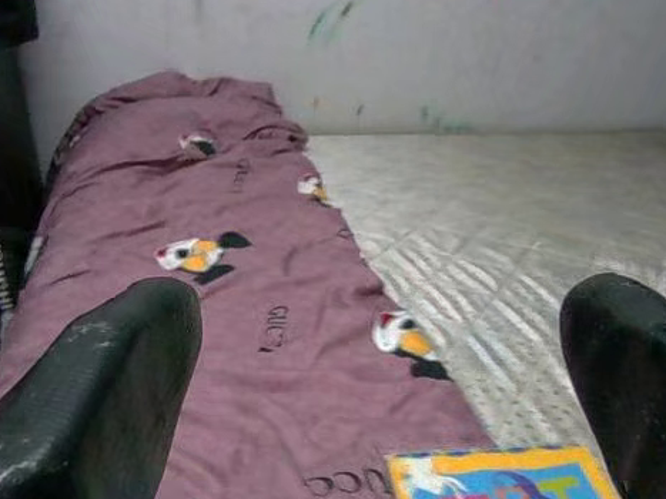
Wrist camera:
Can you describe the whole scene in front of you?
A crumpled purple cloth printed with cartoon birds and lettering stretches away along the left side of a pale, patterned surface. Behind it is a whitish wall with a few green and orange marks. A colourful flat item with a yellow border is partly visible at the bottom, near my dark gripper fingers.
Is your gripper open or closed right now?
My gripper is open, with its two dark fingers spread wide apart.
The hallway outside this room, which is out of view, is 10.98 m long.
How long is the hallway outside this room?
The hallway outside this room is 10.98 m long.
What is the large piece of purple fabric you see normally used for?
It looks like a blanket, which is normally used to cover someone and keep them warm.
Which one is deeper in the image, the purple blanket @ x=214, y=361 or the surface at x=120, y=91?
It would be the surface at x=120, y=91.
